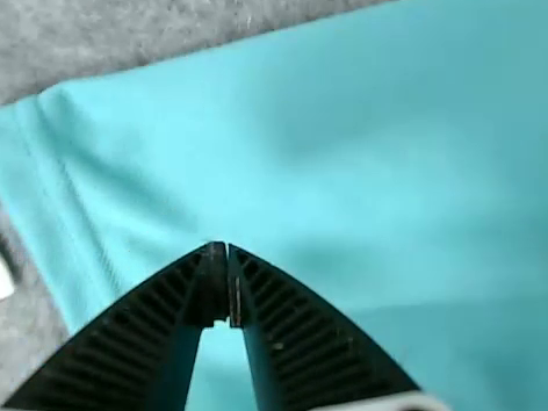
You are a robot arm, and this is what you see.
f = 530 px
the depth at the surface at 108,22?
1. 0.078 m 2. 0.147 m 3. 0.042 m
2

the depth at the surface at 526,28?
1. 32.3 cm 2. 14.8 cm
2

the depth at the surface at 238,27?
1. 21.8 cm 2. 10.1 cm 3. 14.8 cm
3

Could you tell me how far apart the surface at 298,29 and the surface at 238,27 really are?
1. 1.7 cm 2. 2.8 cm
1

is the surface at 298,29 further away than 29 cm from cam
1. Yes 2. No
2

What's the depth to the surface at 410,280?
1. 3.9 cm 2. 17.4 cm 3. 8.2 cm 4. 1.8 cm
2

